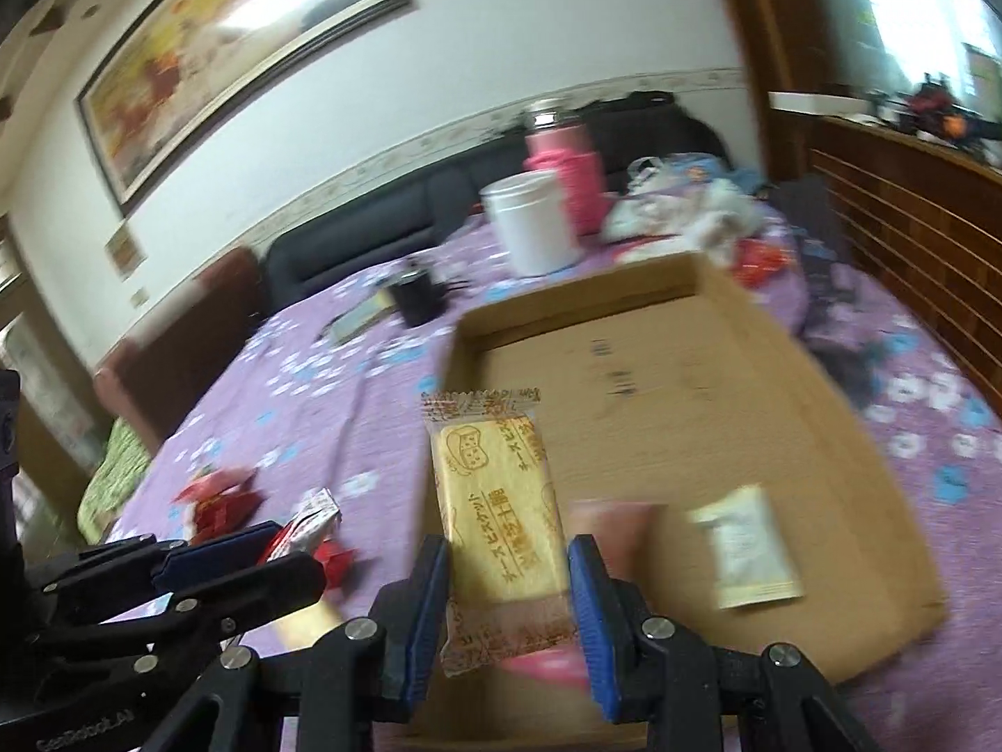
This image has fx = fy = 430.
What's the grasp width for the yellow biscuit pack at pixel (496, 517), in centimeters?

3.5

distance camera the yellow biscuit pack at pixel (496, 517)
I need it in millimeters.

125

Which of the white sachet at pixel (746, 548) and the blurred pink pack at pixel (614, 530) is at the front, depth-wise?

white sachet

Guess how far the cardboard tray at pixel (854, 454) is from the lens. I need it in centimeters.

14.6

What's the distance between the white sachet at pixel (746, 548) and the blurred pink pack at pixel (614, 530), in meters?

0.057

